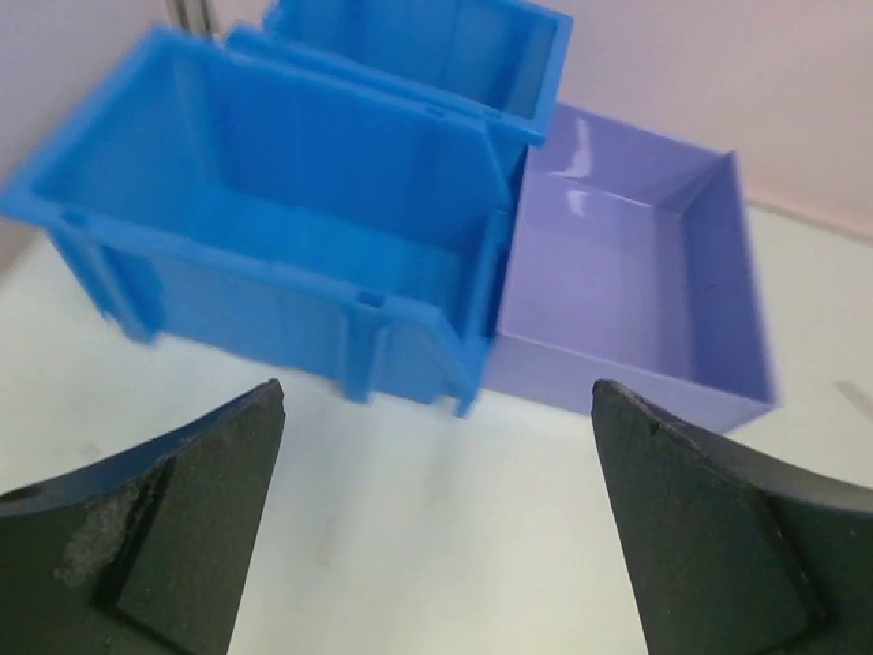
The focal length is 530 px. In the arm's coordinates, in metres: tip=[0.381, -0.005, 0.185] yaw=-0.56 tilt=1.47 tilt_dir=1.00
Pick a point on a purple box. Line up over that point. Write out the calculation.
Purple box: pixel (632, 289)
Going straight down, the gripper lands at: (386, 536)
Gap right in the image ~ 0.181 m
Gap up in the image ~ 0.189 m
Image right, in the arm's axes = (cos(yaw), sin(yaw)) = (cos(-0.56), sin(-0.56)) = (0.847, -0.531)
Image up, in the arm's axes = (-sin(yaw), cos(yaw)) = (0.531, 0.847)
Move = gap right * image right + gap up * image up = 0.181 * (0.847, -0.531) + 0.189 * (0.531, 0.847) = (0.254, 0.064) m
New position = tip + move = (0.381, -0.005) + (0.254, 0.064) = (0.635, 0.059) m
Distance to move = sqrt(0.254**2 + 0.064**2) = 0.262 m
Already lined up (within 0.02 m)? 0.262 >= 0.02, so no
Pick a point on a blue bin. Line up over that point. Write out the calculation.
Blue bin: pixel (262, 210)
Going straight down, the gripper lands at: (386, 536)
Gap right in the image ~ -0.104 m
Gap up in the image ~ 0.219 m
Image right, in the arm's axes = (cos(yaw), sin(yaw)) = (cos(-0.56), sin(-0.56)) = (0.847, -0.531)
Image up, in the arm's axes = (-sin(yaw), cos(yaw)) = (0.531, 0.847)
Move = gap right * image right + gap up * image up = -0.104 * (0.847, -0.531) + 0.219 * (0.531, 0.847) = (0.028, 0.241) m
New position = tip + move = (0.381, -0.005) + (0.028, 0.241) = (0.409, 0.236) m
Distance to move = sqrt(0.028**2 + 0.241**2) = 0.243 m
Already lined up (within 0.02 m)? 0.243 >= 0.02, so no
